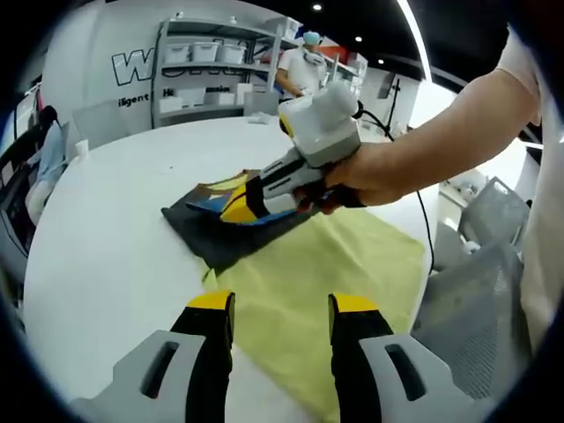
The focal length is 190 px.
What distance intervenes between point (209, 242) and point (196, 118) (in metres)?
2.512

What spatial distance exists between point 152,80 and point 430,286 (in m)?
2.909

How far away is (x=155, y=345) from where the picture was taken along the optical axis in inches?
1.74

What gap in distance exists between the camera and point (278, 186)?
0.664ft

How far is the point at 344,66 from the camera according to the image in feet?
9.460

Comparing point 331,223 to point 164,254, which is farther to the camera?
point 331,223

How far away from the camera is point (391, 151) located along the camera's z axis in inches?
6.48

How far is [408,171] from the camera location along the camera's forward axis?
16.1 centimetres

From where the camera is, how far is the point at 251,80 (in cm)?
246.3

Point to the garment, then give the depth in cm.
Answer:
(218,236), 25.1 cm

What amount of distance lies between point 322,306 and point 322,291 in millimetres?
22

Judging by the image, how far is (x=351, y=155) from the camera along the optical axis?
0.585 feet

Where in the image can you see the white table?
[106, 229]

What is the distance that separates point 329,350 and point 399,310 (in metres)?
0.121

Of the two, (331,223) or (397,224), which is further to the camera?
(397,224)

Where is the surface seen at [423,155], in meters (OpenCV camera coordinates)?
(0.141, -0.057, 0.147)

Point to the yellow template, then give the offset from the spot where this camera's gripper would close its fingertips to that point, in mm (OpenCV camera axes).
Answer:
(344,264), offset (87, 28, 131)

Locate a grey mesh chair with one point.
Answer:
(480, 292)

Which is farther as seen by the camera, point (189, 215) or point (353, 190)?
point (189, 215)

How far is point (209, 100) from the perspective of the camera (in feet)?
6.537

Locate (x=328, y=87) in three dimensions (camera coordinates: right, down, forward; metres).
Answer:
(0.038, -0.110, 0.138)

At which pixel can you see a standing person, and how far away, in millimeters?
(303, 63), 1177 millimeters
